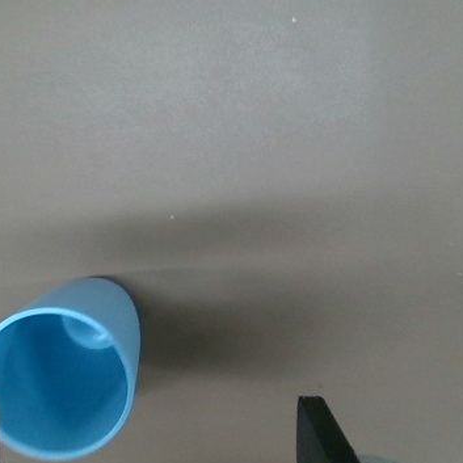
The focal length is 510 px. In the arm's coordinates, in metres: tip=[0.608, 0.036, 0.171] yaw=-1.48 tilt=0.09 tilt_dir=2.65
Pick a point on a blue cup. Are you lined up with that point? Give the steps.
Blue cup: pixel (59, 363)
Spot straight below the gripper: (178, 265)
Gap right in the picture: about -0.078 m
Gap up in the picture: about -0.059 m
Picture right, in the arm's axes = (cos(yaw), sin(yaw)) = (cos(-1.48), sin(-1.48)) = (0.091, -0.996)
Picture up, in the arm's axes = (-sin(yaw), cos(yaw)) = (0.996, 0.091)
Move = gap right * picture right + gap up * picture up = -0.078 * (0.091, -0.996) + (-0.059) * (0.996, 0.091) = (-0.066, 0.072) m
New position = tip + move = (0.608, 0.036) + (-0.066, 0.072) = (0.542, 0.108) m
Distance to move = sqrt((-0.066)^2 + 0.072^2) = 0.098 m
Lined up (within 0.02 m)? 0.098 >= 0.02, so no
